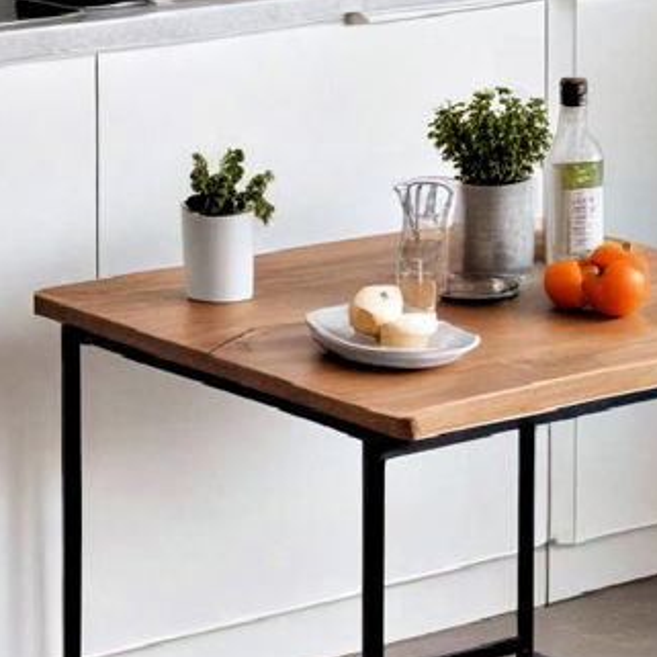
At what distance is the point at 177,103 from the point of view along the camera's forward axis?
4.13 metres

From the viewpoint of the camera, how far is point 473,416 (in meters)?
3.29

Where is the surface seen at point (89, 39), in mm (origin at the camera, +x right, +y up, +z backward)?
(-335, 405, -4009)

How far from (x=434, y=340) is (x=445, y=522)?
1.17 meters

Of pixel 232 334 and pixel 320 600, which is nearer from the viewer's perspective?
pixel 232 334

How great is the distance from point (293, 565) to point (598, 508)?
64 centimetres

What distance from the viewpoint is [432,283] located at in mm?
3523

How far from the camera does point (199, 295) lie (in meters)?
3.69

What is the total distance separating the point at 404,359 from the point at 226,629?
1.11 metres

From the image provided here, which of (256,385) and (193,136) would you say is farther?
(193,136)

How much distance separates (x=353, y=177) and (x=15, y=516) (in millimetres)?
742

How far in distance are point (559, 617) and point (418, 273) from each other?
1312mm

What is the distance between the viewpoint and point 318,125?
4.30 meters

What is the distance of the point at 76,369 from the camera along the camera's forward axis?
12.3ft

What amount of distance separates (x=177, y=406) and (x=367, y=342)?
82 centimetres

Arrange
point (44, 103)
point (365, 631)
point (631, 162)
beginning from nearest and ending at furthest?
point (365, 631)
point (44, 103)
point (631, 162)

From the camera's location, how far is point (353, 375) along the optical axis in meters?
3.39

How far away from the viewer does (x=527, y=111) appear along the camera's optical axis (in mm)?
3789

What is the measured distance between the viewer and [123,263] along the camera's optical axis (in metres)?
4.14

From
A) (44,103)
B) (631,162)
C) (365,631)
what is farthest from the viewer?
(631,162)

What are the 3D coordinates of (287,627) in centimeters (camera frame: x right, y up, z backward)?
(-6, -47, -446)

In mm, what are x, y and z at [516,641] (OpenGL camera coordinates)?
(293, -488, -4435)
